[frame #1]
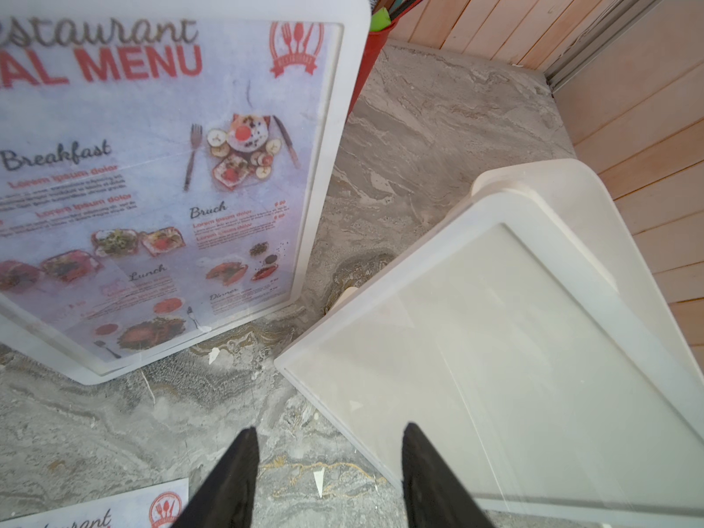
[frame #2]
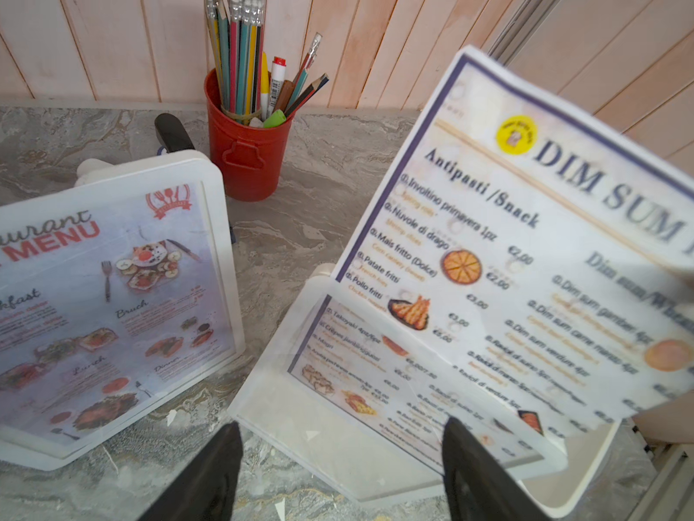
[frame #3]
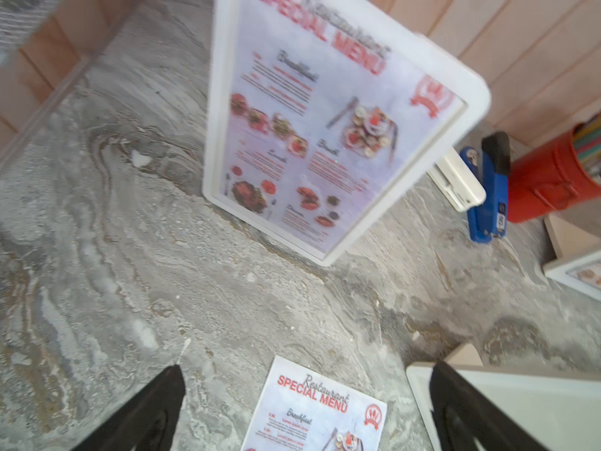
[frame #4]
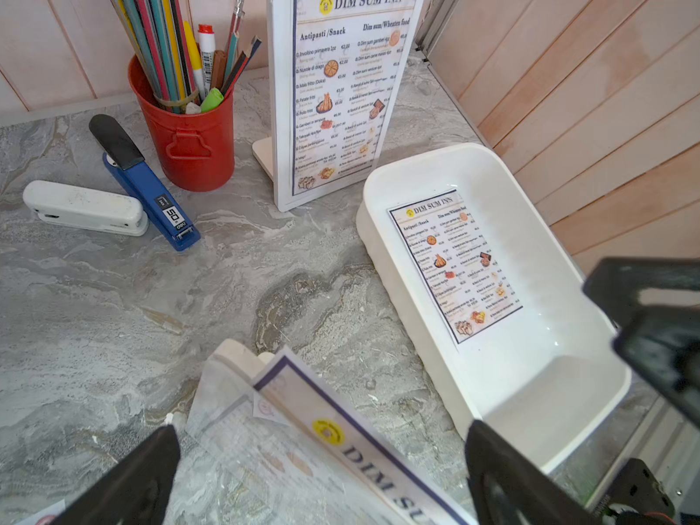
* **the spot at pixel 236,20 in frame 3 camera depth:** 15.6 cm
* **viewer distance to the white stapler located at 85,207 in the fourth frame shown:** 26.7 cm
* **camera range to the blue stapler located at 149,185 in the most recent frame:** 28.9 cm
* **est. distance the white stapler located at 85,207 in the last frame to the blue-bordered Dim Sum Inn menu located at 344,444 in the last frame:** 32.6 cm
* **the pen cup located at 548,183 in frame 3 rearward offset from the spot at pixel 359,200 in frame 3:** 10.8 cm
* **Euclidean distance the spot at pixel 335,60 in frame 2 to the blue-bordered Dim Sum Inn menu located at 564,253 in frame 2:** 49.0 cm
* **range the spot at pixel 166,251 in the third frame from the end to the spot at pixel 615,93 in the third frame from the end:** 67.4 cm
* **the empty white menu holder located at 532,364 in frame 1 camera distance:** 12.2 cm
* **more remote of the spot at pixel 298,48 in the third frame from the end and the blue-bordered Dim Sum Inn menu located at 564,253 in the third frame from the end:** the spot at pixel 298,48 in the third frame from the end
